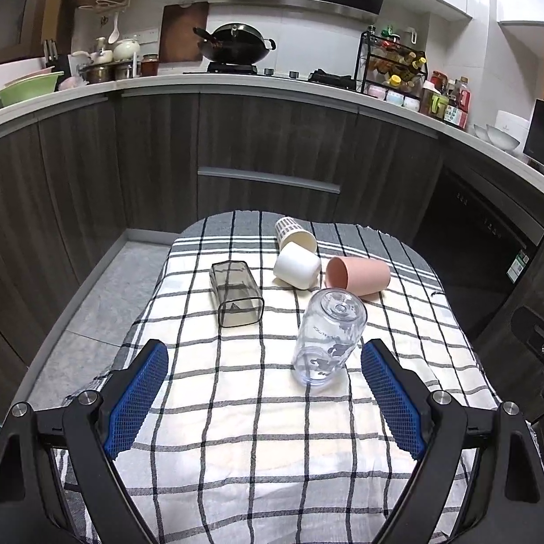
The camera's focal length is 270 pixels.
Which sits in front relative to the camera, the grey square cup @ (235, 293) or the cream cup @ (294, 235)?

the grey square cup

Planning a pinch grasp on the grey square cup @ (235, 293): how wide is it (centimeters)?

6.4 centimeters

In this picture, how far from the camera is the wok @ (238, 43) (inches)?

32.0 inches

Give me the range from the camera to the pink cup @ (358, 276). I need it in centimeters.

42.2 centimeters

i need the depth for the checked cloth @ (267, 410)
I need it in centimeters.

29.1 centimeters

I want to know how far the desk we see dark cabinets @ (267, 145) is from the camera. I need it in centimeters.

94.8 centimeters

